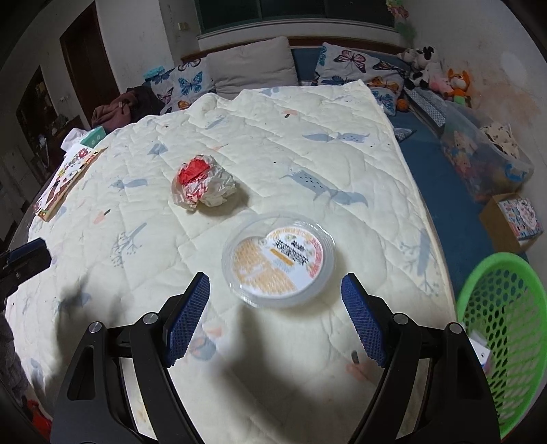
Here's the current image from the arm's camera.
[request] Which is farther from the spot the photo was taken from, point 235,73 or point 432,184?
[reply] Point 235,73.
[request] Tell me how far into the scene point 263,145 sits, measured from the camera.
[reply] 271 millimeters.
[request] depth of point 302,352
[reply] 116 millimeters.
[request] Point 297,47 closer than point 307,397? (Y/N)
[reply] N.
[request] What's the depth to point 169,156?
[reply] 295 millimeters.
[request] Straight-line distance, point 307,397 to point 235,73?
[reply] 1563 millimeters.
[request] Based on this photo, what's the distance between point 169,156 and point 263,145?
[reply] 154 millimeters.
